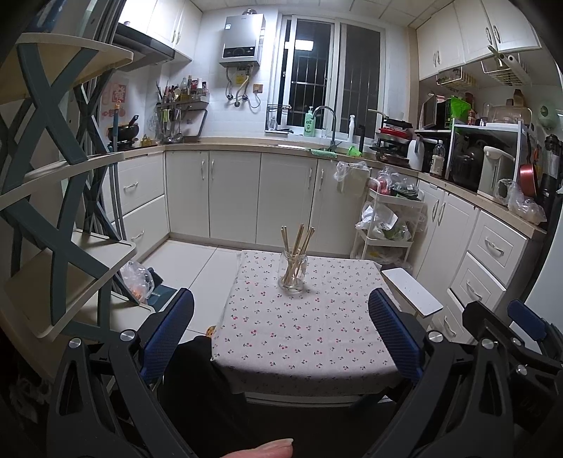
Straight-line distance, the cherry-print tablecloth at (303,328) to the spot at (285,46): 227.3 centimeters.
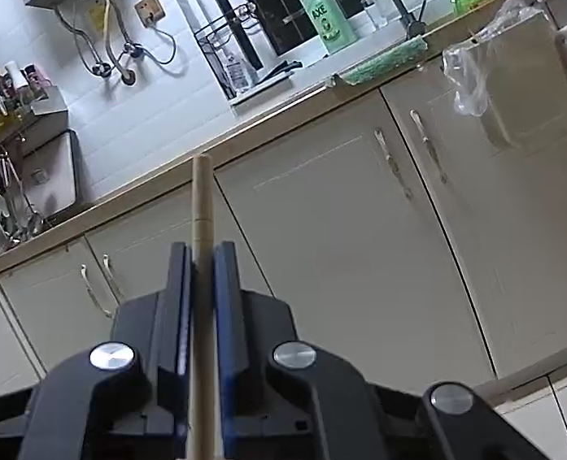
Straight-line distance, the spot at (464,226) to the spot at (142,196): 66.9 centimeters.
